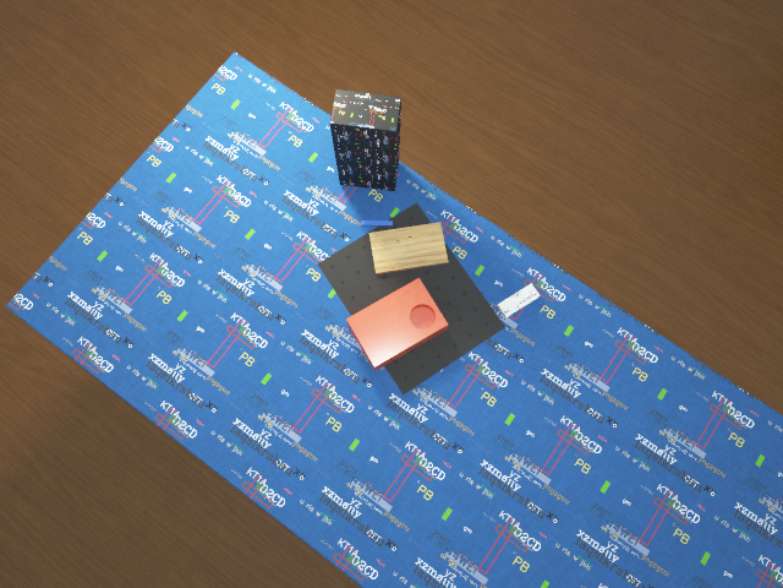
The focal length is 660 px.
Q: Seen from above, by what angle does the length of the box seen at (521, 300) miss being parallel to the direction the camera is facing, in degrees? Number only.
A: 56
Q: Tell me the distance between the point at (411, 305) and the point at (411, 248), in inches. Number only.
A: 5
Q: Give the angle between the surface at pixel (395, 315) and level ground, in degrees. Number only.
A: 0
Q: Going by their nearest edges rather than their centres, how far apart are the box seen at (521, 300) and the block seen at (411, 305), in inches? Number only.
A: 4
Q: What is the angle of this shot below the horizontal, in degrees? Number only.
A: 75
